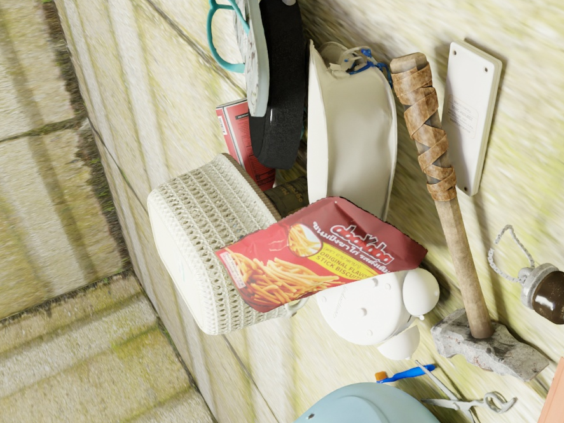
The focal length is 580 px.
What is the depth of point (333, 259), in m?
0.583
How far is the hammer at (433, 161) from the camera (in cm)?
54.1
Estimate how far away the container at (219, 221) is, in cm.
79.8
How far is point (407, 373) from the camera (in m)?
0.790
